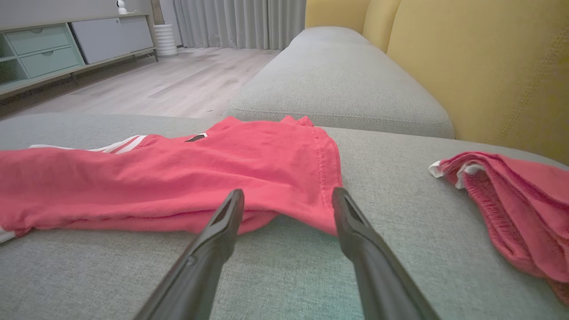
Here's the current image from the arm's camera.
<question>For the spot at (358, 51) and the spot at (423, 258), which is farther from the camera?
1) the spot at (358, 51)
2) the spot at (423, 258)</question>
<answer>1)</answer>
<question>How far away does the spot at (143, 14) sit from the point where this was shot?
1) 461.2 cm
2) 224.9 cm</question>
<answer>2)</answer>
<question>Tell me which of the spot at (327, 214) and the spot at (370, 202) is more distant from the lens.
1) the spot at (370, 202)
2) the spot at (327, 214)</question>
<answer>1)</answer>
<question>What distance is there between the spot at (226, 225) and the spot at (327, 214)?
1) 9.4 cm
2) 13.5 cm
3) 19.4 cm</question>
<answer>1)</answer>
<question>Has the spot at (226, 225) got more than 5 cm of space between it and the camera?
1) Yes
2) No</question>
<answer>1)</answer>
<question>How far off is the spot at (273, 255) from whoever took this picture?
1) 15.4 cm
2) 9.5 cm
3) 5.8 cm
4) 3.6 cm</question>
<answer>1)</answer>
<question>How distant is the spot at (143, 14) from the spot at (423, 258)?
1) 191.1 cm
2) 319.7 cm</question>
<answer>2)</answer>
